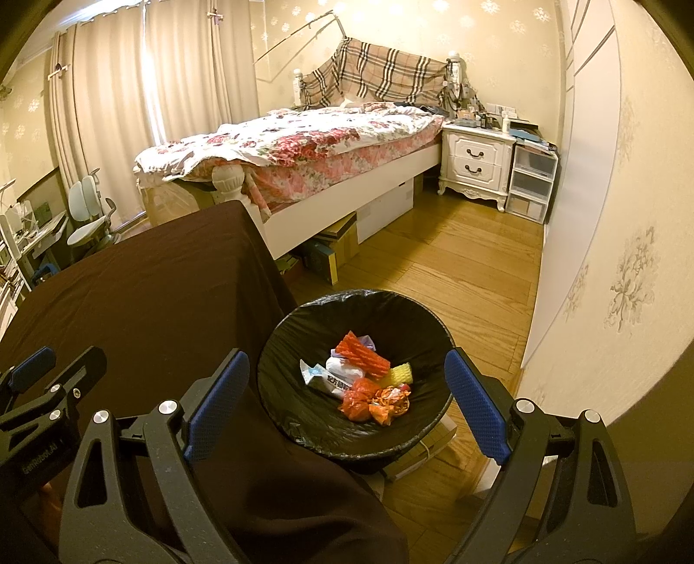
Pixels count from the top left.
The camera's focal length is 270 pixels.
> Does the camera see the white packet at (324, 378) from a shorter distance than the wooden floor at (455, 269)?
yes
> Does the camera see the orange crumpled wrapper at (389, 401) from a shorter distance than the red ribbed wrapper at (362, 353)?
yes
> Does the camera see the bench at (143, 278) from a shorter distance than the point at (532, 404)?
no
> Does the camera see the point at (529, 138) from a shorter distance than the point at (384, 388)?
no
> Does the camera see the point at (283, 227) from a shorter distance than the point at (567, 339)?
no
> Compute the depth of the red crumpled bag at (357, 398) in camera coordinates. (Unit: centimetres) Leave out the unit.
34.3
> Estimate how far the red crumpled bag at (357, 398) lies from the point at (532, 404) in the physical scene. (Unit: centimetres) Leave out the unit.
30.8
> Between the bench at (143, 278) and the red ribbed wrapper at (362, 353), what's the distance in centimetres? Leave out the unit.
34.4
